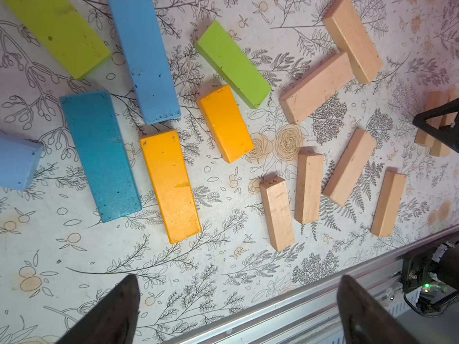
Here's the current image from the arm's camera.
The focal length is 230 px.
the yellow block at pixel [162, 150] est. width = 1 inch
depth to the yellow block at pixel [162, 150] = 7 inches
object length the yellow block at pixel [162, 150] = 3 inches
